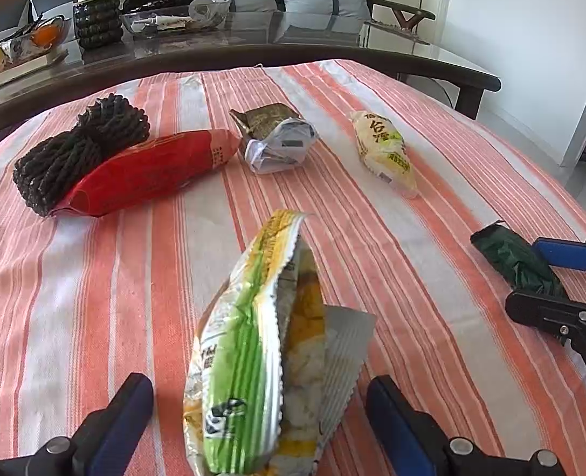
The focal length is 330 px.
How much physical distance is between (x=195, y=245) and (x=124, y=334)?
0.058 m

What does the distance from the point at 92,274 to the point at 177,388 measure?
77 millimetres

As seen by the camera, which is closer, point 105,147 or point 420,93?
point 105,147

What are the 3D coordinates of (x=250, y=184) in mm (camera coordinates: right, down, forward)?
(-25, -34, 202)

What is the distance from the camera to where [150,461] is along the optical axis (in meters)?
0.086

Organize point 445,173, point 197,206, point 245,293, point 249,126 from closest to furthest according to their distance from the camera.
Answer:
1. point 245,293
2. point 197,206
3. point 249,126
4. point 445,173

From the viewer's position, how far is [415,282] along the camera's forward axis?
0.158 meters

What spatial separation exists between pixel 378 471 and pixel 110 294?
13.6 centimetres

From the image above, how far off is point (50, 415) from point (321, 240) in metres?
0.151

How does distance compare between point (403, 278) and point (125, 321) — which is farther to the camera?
point (403, 278)

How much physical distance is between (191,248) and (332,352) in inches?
3.54

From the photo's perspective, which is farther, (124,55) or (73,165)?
(124,55)

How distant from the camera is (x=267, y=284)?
0.081m

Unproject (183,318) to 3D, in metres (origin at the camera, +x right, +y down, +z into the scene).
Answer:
(-0.046, 0.033, 0.130)

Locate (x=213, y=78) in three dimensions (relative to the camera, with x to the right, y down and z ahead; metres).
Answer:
(-0.090, -0.196, 0.361)

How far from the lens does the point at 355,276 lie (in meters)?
0.156

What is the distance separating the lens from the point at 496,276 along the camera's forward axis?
0.557 ft

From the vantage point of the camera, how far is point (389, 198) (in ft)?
0.686

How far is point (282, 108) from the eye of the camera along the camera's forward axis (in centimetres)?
24.1

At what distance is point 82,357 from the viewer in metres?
0.110

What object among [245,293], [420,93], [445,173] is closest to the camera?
[245,293]

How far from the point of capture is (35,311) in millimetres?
121
